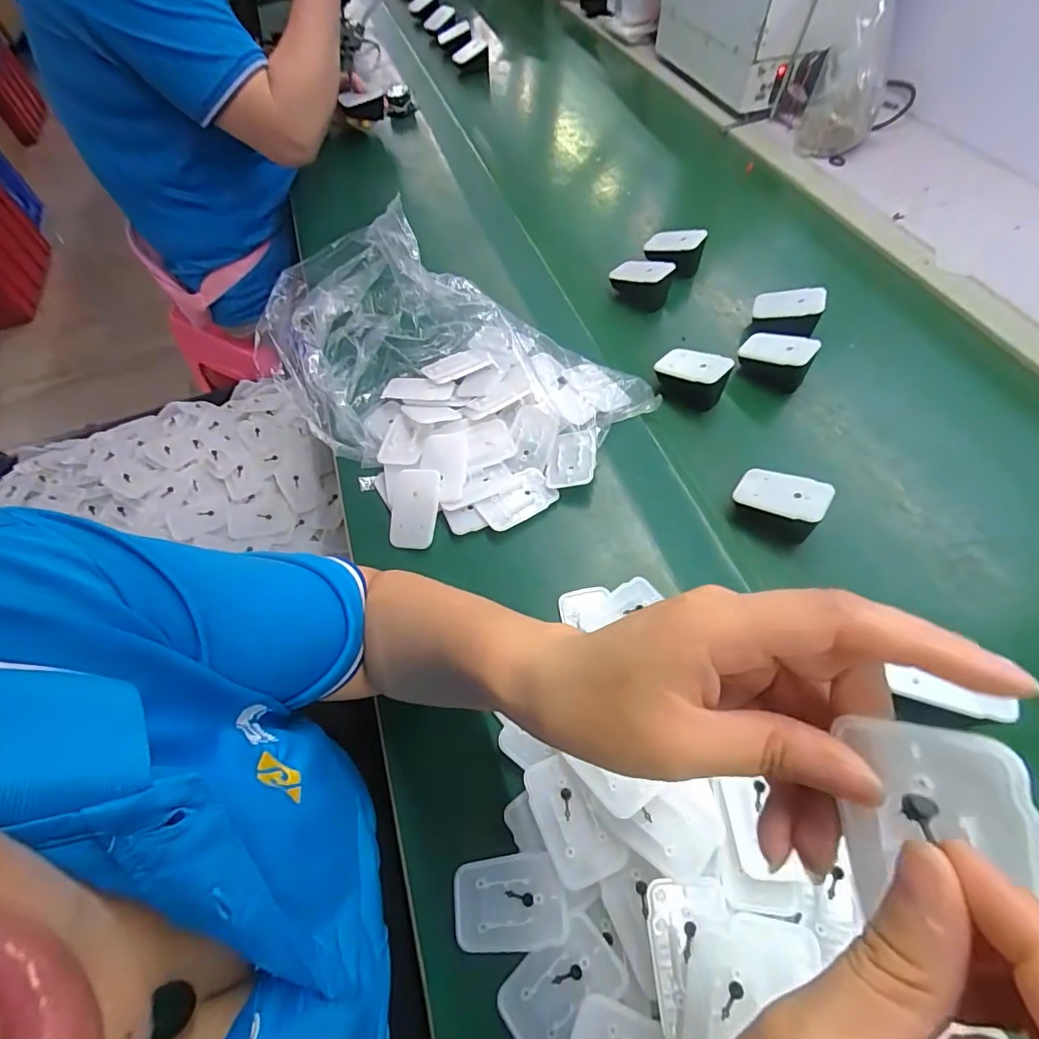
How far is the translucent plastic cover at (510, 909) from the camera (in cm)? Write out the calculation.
Edge pixels: (454, 904), (567, 904)
Actual span ~ 6.7 cm
Span in the image = 567 - 454 = 113 px
Focal length ~ 510 px
Depth = focal length * actual span / span in the image = 510 * 6.7 / 113 = 30.2 cm
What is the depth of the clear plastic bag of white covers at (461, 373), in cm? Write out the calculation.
Edge pixels: (355, 230), (549, 508)
Actual span ~ 33.1 cm
Span in the image = sqrt((549 - 355)**2 + (508 - 230)**2) = 339 px
Depth = focal length * actual span / span in the image = 510 * 33.1 / 339 = 49.8 cm
